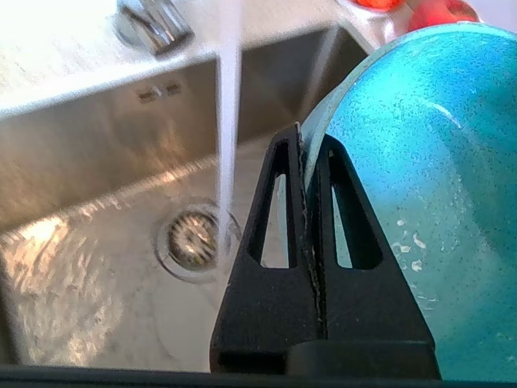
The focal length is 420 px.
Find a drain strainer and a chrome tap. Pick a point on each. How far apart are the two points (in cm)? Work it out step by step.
Drain strainer: pixel (189, 247), depth ≈ 56.3 cm
Chrome tap: pixel (151, 27), depth ≈ 35.0 cm
Difference across the image ≈ 22.6 cm
Depth difference = 56.3 - 35.0 = 21.3 cm
Straight-line distance = √(difference across the image² + depth difference²) = √(22.6² + 21.3²) = 31.1 cm
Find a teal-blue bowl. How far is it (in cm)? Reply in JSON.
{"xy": [445, 114], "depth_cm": 16.0}
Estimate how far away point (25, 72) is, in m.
0.399
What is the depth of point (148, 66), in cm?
43.3
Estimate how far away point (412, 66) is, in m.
0.147
